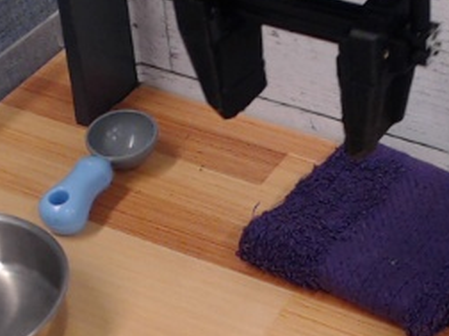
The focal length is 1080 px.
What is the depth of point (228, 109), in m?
0.386
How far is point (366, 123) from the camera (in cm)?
35.1
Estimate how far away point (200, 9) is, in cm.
35.5
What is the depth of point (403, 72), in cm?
35.9
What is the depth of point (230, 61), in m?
0.377
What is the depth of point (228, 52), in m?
0.375
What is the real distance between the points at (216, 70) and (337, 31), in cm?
5.1
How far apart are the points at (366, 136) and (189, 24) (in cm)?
7.1
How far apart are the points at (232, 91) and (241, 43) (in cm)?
1.7
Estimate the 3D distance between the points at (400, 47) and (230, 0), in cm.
6.4
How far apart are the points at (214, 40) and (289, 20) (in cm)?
2.9
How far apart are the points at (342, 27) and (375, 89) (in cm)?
2.3
